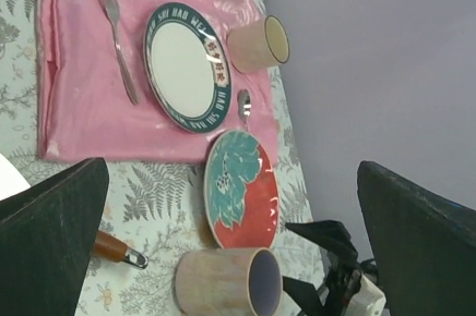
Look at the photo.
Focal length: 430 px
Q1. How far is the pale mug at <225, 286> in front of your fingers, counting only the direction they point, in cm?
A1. About 8.9 cm

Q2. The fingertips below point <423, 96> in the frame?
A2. Yes

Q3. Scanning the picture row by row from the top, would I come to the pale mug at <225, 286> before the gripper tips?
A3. No

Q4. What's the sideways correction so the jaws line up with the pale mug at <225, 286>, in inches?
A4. Left: 0.4 in

